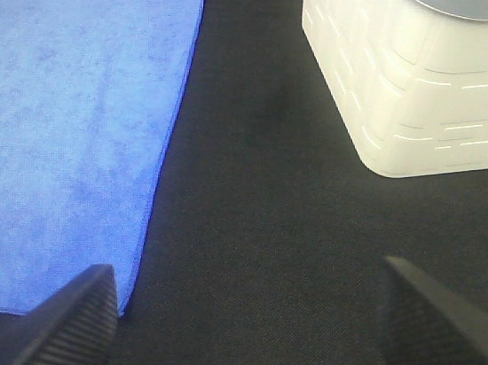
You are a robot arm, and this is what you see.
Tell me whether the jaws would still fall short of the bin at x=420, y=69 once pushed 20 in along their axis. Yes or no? no
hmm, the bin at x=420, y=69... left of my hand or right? right
